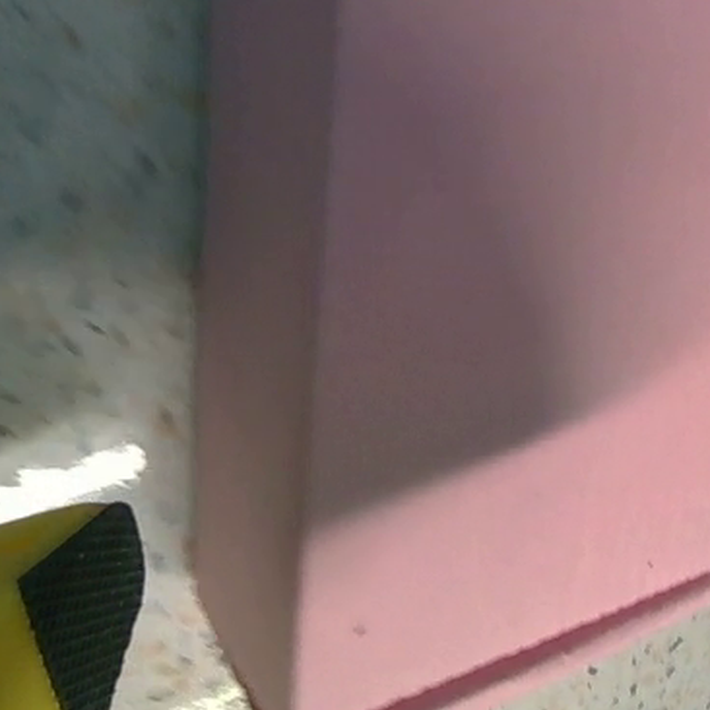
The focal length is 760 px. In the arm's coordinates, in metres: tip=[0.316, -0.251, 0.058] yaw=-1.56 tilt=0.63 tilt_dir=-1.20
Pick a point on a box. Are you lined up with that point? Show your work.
Box: at (549, 193)
Going straight down, the gripper lands at: (420, 525)
Gap right in the image ~ 0.018 m
Gap up in the image ~ 0.042 m
Image right, in the arm's axes = (cos(yaw), sin(yaw)) = (cos(-1.56), sin(-1.56)) = (0.011, -1.000)
Image up, in the arm's axes = (-sin(yaw), cos(yaw)) = (1.000, 0.011)
Move = gap right * image right + gap up * image up = 0.018 * (0.011, -1.000) + 0.042 * (1.000, 0.011) = (0.042, -0.018) m
Target = tip + move = (0.316, -0.251) + (0.042, -0.018) = (0.358, -0.269) m
Length of the move = sqrt(0.042**2 + (-0.018)**2) = 0.046 m
Lined up (within 0.02 m)? 0.046 >= 0.02, so no
